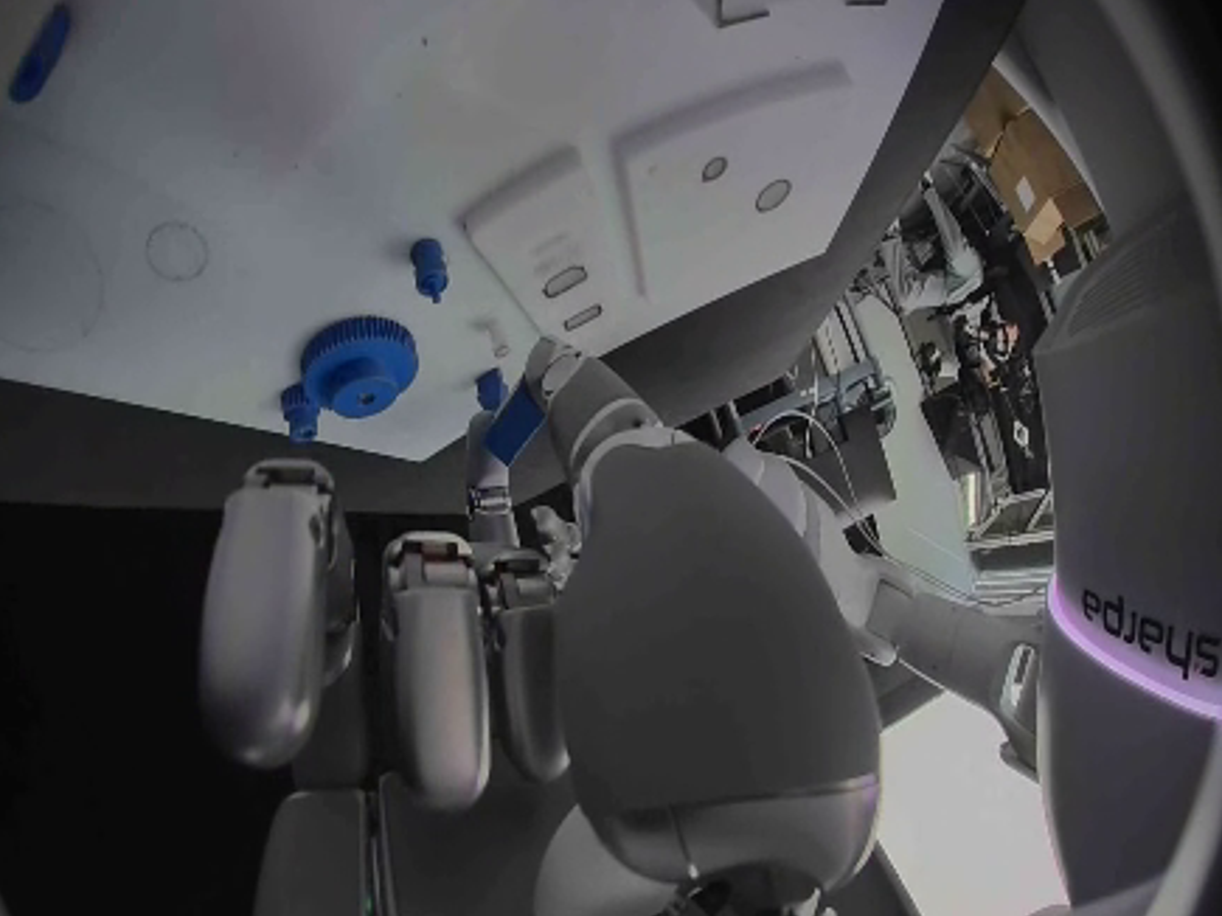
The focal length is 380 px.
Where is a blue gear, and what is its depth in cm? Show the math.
Pixel: (355, 366)
Endpoints: (359, 318), (359, 417)
Size in pixels = 417 - 318 = 99 px
Real size ≈ 4.5 cm
Distance from the camera = focal length * real size / size in pixels = 380 * 4.5 / 99 = 17.3 cm
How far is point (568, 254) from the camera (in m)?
0.165
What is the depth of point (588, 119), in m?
0.111
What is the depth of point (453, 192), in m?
0.119
